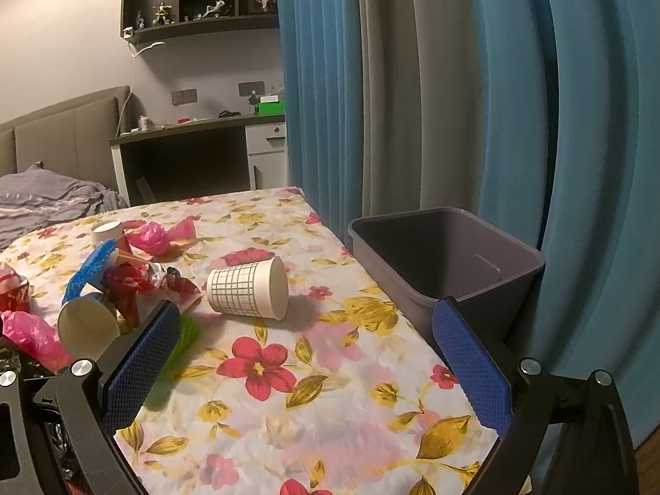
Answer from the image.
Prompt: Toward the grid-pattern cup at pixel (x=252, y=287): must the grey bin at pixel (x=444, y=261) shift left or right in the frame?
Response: Left.

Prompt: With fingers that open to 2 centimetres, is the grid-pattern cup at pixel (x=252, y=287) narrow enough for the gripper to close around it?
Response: Nope.

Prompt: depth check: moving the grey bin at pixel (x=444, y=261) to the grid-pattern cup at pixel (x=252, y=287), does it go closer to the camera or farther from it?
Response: Closer.

